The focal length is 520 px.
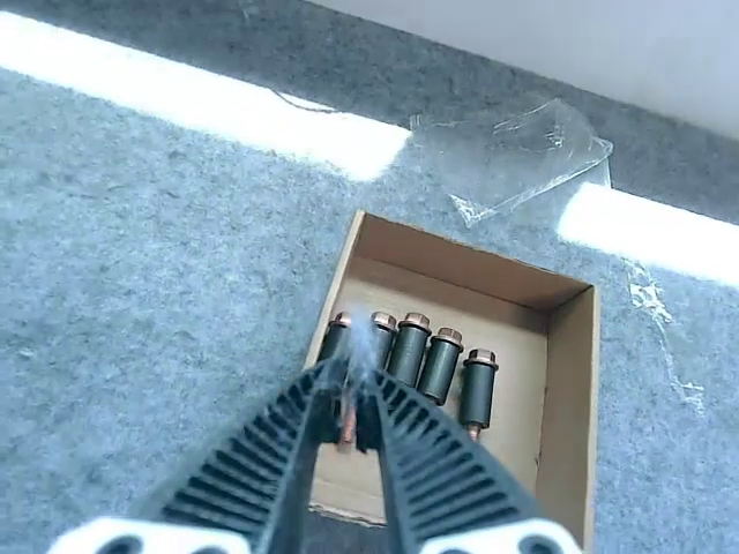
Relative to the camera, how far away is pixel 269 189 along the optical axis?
0.346 m

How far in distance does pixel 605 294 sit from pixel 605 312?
1.4 cm

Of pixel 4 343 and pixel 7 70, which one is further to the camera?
pixel 7 70

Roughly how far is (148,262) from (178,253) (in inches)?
0.68

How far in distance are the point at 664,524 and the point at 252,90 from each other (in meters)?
0.391

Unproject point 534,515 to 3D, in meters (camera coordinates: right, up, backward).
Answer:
(0.023, -0.037, -0.081)

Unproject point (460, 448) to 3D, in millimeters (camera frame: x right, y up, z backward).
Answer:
(14, -32, -97)

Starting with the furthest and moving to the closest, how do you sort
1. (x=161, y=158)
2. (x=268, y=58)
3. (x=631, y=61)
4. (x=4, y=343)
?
(x=631, y=61), (x=268, y=58), (x=161, y=158), (x=4, y=343)

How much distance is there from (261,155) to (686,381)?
12.89 inches

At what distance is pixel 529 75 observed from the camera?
44.8cm

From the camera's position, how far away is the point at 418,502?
8.6 cm

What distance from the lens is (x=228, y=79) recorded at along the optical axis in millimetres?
376

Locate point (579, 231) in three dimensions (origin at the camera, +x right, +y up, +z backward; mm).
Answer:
(146, 35, -387)

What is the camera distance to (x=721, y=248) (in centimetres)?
41.2

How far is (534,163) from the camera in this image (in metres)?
0.386

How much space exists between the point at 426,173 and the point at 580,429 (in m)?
0.201

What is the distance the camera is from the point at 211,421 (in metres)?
0.279

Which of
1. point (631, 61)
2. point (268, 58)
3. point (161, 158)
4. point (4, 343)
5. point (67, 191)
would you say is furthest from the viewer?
point (631, 61)

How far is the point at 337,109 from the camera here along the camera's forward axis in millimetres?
387

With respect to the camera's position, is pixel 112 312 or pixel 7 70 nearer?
pixel 112 312

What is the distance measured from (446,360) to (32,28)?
1.182ft

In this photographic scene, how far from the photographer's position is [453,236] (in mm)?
362

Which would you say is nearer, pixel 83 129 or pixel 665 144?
pixel 83 129
